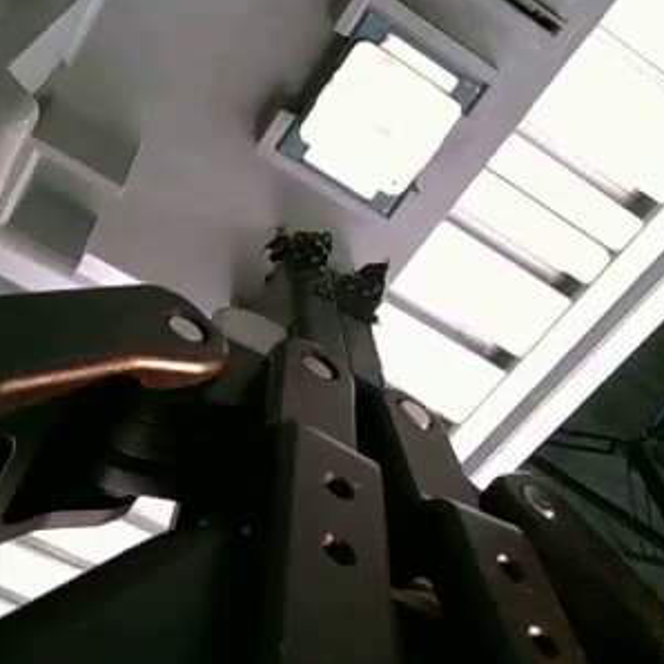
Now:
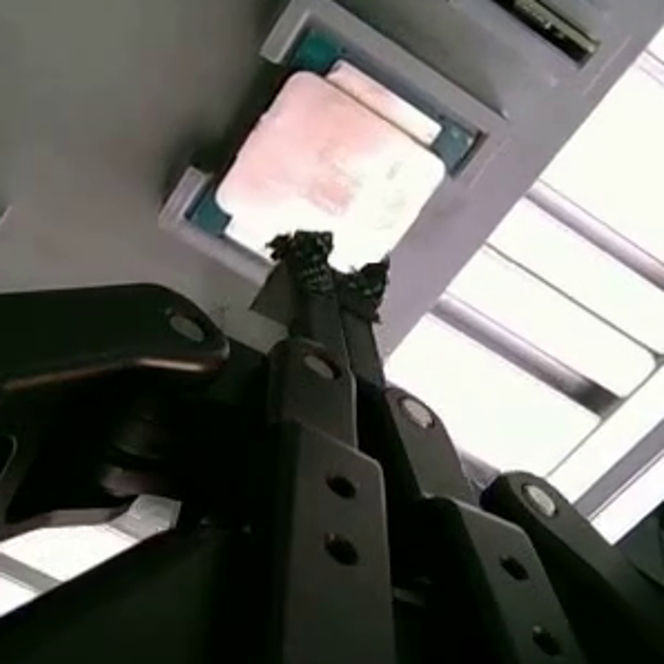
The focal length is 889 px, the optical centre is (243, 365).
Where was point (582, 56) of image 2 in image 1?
[555, 29]
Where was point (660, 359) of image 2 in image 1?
[613, 255]
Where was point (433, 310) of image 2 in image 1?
[446, 219]
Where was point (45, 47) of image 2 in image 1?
[178, 26]
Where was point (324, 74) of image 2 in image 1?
[378, 43]
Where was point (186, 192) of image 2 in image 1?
[277, 129]
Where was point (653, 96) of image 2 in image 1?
[604, 57]
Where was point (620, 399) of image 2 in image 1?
[585, 286]
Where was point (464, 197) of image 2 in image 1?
[473, 130]
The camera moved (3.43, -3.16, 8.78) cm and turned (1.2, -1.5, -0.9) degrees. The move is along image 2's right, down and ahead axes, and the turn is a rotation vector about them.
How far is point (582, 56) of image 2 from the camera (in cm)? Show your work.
Match in image 1: (555, 29)
Lens distortion: small
Corrected for the turn = (555, 29) rotated by (-1.2, 1.5, 0.9) degrees = (584, 52)
Disparity in y = 52 − 56 = -4 px, too small to triangulate
Estimated depth ≈ 18.0 cm
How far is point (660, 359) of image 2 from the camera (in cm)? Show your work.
Match in image 1: (613, 255)
Lens distortion: small
Corrected for the turn = (613, 255) rotated by (-1.2, 1.5, 0.9) degrees = (641, 279)
Disparity in y = 279 − 359 = -80 px
Pixels from centre = 279 − 365 = -86 px
Depth = (focal length × move down − pixels from centre × move ahead) ÷ disparity = (889 × (-3.16) − (-86) × 8.78) ÷ (-80) = (-2809.24 − (-755.08)) ÷ (-80) = -2054.16 ÷ (-80) = 25.7 cm
